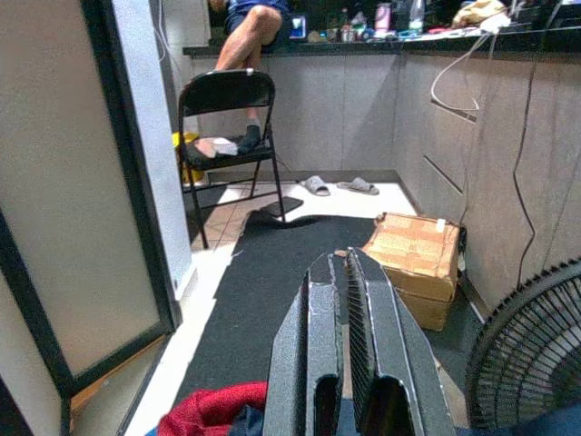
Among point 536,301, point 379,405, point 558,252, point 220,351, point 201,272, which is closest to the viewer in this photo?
point 379,405

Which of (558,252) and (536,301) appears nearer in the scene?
(536,301)

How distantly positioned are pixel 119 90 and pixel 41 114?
17.9 cm

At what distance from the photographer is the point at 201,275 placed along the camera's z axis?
1.465 meters

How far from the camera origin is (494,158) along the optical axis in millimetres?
1084

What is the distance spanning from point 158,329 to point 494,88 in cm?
122.8

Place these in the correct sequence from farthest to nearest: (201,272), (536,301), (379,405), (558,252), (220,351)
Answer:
(201,272)
(220,351)
(558,252)
(536,301)
(379,405)

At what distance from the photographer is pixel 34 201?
784 mm

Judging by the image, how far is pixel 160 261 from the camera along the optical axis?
3.519 ft

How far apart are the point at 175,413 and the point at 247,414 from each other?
6.4 cm

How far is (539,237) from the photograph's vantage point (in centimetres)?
86.5

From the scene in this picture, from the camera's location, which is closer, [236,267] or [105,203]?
[105,203]

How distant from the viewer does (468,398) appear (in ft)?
1.368

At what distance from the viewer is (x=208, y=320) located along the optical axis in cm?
122.2

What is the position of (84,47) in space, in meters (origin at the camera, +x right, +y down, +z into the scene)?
(-0.451, -0.368, 0.803)

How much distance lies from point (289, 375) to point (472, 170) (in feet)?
4.352

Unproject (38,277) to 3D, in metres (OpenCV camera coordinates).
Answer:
(-0.563, 0.132, 0.820)

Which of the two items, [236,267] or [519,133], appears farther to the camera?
[236,267]

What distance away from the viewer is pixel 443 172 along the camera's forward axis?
1515 mm

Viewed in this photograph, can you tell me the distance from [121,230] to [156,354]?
394mm

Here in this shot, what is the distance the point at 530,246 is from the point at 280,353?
1.015m

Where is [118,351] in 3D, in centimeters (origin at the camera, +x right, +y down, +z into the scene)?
(-48.7, 37.4, 103.4)

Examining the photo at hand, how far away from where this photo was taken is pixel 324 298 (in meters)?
0.084
